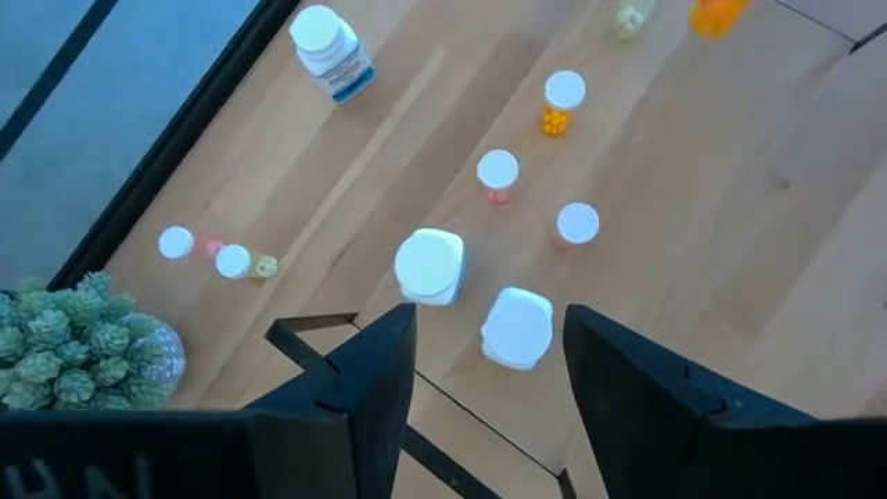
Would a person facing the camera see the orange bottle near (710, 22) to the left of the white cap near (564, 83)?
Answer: yes
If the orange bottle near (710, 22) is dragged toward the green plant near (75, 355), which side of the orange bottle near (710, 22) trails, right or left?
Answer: right
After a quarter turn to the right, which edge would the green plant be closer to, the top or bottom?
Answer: top
